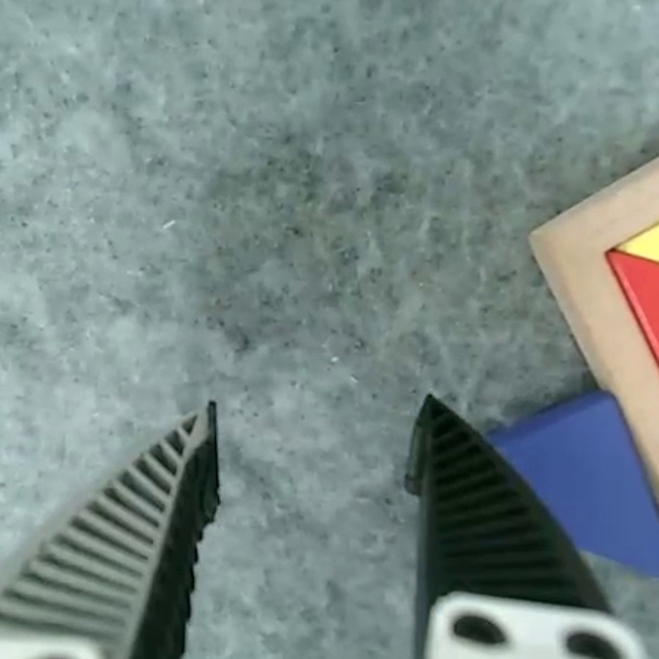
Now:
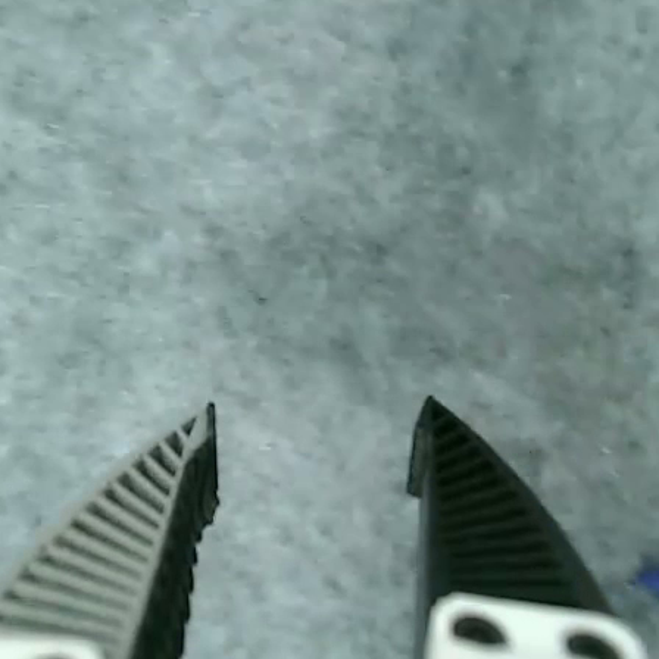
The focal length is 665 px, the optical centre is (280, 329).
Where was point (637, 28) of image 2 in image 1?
out of view
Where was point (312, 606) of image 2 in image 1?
hidden
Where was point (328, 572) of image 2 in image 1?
hidden
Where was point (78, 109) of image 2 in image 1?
out of view
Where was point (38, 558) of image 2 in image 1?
on the gripper
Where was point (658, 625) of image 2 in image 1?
hidden
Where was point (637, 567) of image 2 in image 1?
hidden
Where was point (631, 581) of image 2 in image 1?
hidden
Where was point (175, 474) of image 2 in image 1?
on the gripper
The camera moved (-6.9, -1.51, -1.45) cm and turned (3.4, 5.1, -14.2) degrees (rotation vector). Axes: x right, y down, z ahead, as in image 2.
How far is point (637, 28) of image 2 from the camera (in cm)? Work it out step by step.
Same point in image 1: out of view, so can't triangulate
Depth ≈ 15.1 cm
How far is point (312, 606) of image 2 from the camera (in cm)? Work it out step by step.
Same point in image 1: hidden, so can't triangulate
Depth ≈ 17.8 cm
